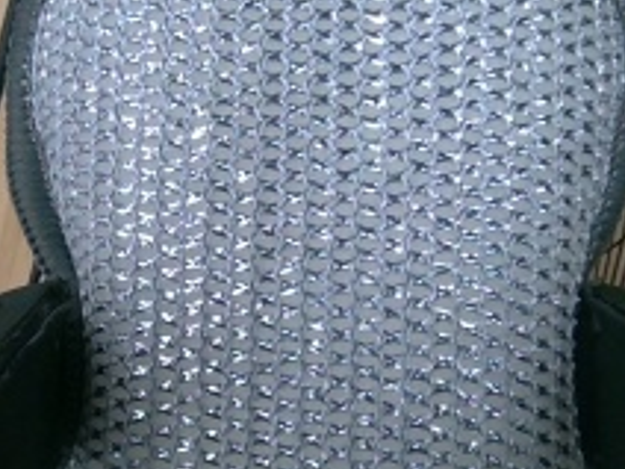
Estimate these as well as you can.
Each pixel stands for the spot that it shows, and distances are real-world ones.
### Let me check the distance from pixel (246, 287) to pixel (81, 432).
3.0 centimetres.

### Pixel (246, 287): less than 10 centimetres from camera? (yes/no)
Yes.

### Camera distance of pixel (311, 361)?
8.2 centimetres.

### How far from the camera would you say pixel (352, 467) is?
8.1 centimetres.

